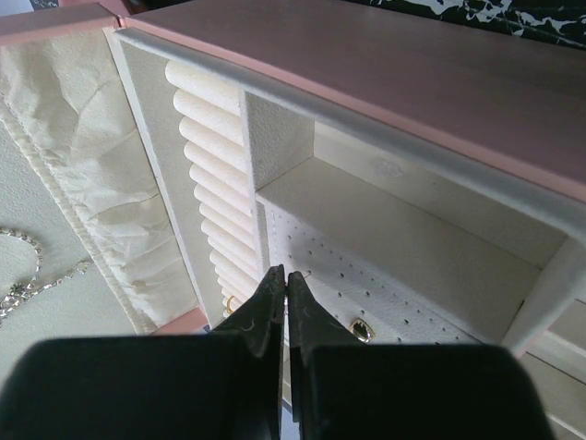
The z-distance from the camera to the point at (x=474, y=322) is 0.102 m.
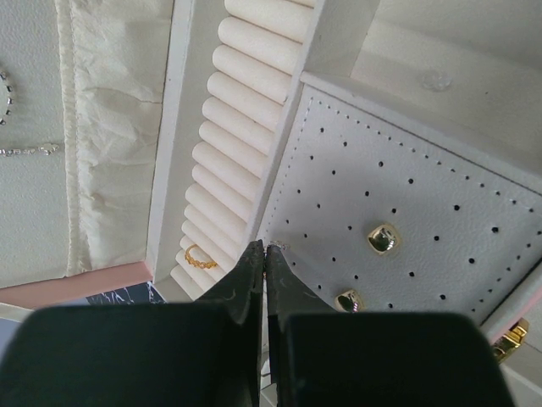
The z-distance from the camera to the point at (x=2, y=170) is 0.164 m.
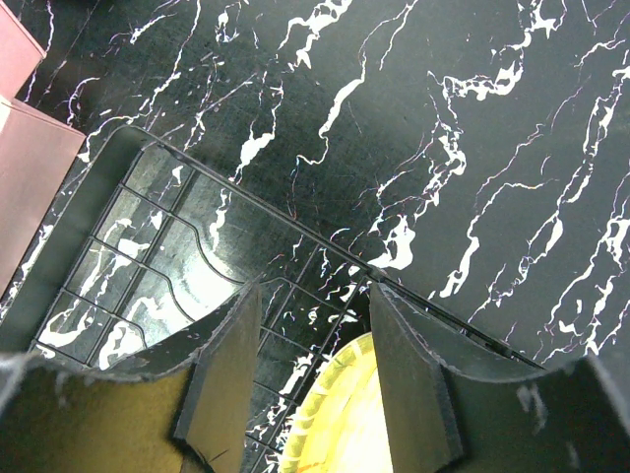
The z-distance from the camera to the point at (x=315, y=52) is 0.262 m.
